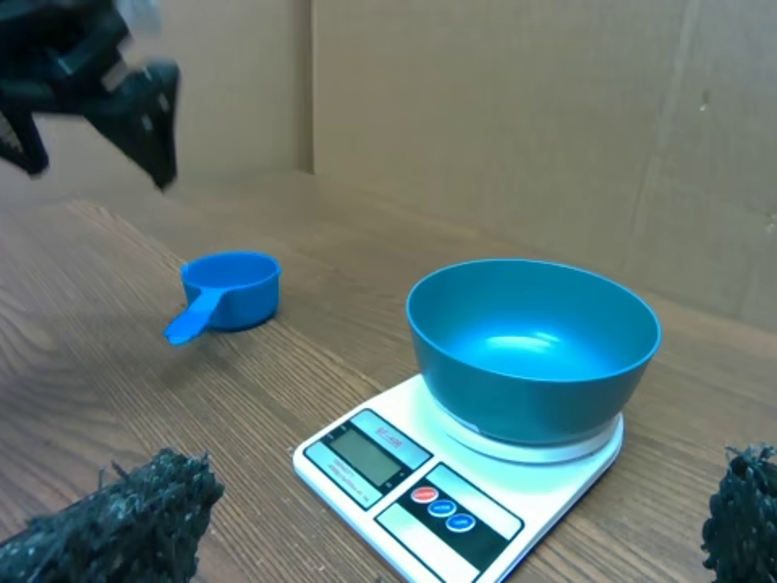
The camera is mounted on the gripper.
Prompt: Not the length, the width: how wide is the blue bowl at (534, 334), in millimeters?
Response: Just about 132 mm.

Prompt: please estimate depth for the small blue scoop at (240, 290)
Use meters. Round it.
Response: 0.47 m or so.

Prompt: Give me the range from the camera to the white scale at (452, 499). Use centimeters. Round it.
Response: The depth is 30 cm.

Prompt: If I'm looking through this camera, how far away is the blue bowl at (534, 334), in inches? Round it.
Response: Its depth is about 17 in.

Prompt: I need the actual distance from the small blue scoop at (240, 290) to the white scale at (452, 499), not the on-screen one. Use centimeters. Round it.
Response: Approximately 28 cm.

